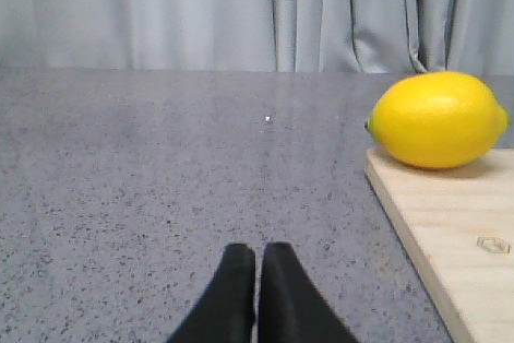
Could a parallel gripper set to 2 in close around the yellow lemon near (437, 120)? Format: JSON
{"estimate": false}
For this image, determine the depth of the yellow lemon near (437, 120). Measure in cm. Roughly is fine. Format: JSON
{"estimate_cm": 35}
